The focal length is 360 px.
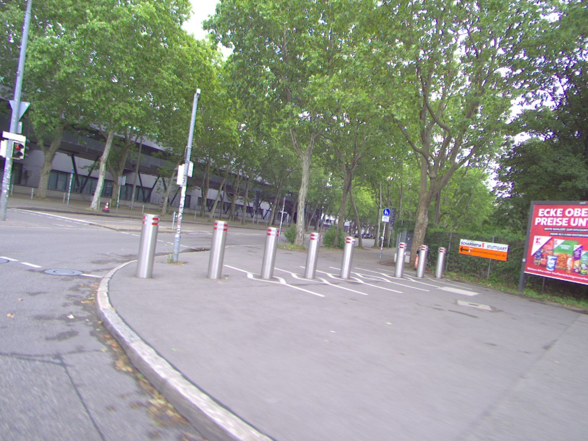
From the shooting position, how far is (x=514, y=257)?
15.3 m

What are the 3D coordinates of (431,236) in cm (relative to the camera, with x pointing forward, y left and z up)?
(2212, -864, -98)

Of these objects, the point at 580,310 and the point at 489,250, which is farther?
the point at 489,250

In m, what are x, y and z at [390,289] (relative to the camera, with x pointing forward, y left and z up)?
(10.42, -2.85, -1.93)

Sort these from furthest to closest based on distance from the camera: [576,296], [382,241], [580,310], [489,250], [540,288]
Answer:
[382,241]
[489,250]
[540,288]
[576,296]
[580,310]

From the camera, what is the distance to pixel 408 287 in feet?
36.3

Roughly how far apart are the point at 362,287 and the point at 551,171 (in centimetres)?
1619

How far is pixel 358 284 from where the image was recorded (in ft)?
34.5

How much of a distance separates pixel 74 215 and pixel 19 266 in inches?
745

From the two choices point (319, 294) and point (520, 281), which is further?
point (520, 281)

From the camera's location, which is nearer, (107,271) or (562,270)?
(107,271)

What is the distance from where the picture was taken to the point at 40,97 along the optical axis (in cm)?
2885

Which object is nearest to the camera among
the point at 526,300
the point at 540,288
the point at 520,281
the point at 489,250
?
the point at 526,300

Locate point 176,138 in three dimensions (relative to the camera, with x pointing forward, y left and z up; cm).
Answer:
(3023, 947, 636)

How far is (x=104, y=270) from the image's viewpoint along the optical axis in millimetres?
8504

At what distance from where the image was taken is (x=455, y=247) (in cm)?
1835

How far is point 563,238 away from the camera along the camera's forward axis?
1241 centimetres

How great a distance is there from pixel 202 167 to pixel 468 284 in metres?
44.5

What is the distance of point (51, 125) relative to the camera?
31031mm

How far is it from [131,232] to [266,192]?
1903 inches

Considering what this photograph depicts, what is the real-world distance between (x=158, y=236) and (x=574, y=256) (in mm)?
13265

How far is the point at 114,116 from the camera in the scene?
2616 centimetres

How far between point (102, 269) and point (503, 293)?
41.9 feet
